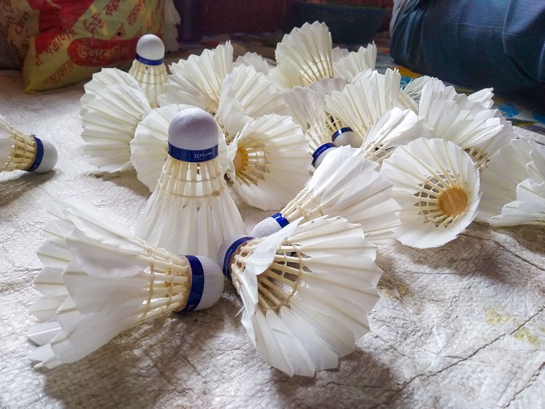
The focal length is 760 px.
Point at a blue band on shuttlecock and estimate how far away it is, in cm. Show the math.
Position in the image: (195, 283)
Edge pixels: (192, 310), (196, 258)
Size in the image = √((196 - 192)² + (310 - 258)²) = 52 px
Actual size ≈ 2.6 cm
Depth = focal length × actual size / size in the image = 760 × 2.6 / 52 = 38.0 cm
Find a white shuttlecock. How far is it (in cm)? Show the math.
Position in the image: (107, 283)
Edge pixels: (34, 302), (217, 266)
Size in the image = √((217 - 34)² + (302 - 266)²) = 187 px
Actual size ≈ 8.4 cm
Depth = focal length × actual size / size in the image = 760 × 8.4 / 187 = 34.1 cm
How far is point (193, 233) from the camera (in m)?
0.411
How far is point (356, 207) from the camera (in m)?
0.406
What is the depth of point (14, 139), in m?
0.491
